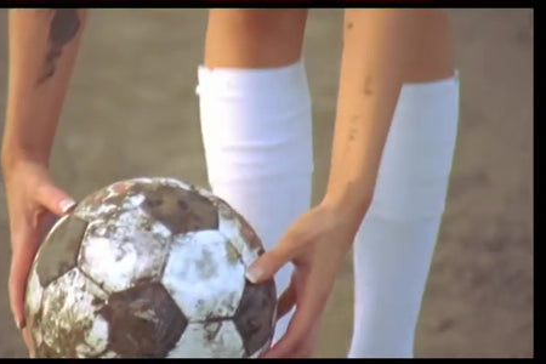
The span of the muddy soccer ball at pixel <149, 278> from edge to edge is twenty-three centimetres.
